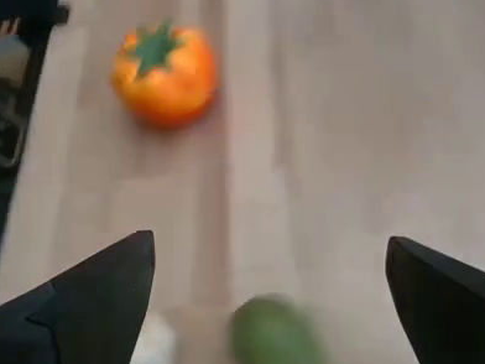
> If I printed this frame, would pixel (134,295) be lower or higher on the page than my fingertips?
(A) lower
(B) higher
(A)
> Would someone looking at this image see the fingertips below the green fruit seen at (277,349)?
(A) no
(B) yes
(A)
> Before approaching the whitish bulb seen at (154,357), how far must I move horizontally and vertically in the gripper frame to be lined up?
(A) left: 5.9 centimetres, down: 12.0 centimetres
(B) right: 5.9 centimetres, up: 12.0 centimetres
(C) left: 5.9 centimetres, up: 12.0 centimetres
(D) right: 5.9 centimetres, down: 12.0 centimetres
(A)
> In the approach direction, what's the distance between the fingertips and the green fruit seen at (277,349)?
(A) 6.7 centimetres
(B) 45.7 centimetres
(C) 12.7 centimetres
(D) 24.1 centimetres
(A)
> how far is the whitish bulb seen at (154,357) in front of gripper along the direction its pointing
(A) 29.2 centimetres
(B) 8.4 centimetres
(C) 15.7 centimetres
(B)
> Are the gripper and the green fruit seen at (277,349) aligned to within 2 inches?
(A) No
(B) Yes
(A)
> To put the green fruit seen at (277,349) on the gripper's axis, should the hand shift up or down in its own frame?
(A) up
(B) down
(B)
